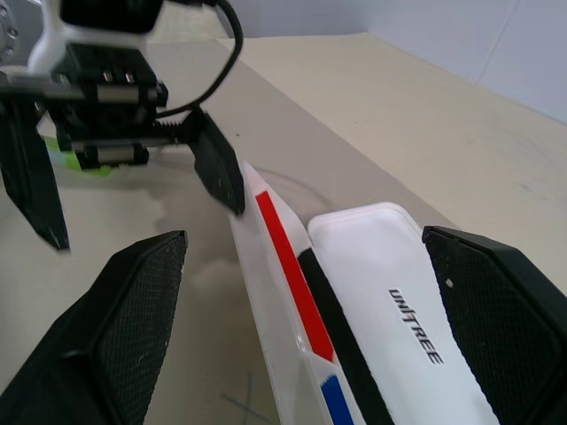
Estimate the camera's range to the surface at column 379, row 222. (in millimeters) 294 millimeters
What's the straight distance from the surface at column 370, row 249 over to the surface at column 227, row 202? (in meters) 0.132 meters
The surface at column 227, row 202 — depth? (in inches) 7.4 inches
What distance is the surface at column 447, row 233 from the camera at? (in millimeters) 91 millimeters
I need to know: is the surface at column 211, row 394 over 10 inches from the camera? no
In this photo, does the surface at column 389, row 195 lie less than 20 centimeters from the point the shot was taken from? no
